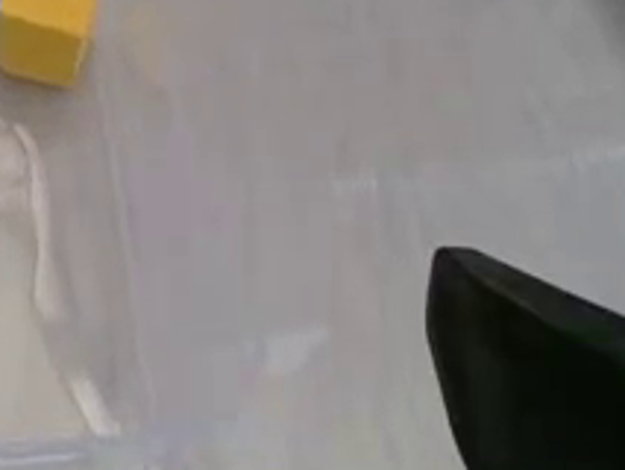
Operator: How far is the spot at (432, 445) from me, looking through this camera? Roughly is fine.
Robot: 0.31m
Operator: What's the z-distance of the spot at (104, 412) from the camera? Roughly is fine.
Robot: 0.28m
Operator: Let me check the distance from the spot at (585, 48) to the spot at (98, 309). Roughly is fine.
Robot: 0.24m
